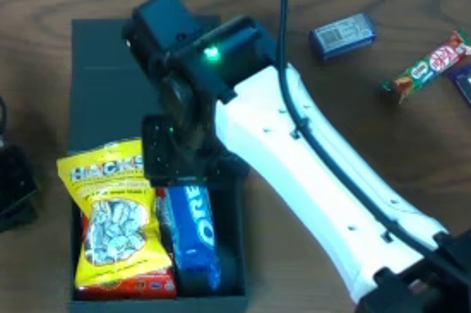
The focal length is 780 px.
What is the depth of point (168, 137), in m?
0.734
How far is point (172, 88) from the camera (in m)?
0.577
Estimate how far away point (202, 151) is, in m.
0.696
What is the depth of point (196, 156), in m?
0.702
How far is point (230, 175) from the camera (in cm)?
74.2
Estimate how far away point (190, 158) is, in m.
0.708
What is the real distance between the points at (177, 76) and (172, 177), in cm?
17.2
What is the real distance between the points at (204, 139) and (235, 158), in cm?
9.1
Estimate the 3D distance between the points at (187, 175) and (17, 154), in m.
0.204
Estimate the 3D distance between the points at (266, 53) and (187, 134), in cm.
12.5
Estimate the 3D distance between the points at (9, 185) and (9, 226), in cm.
5.3
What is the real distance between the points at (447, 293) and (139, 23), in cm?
32.9
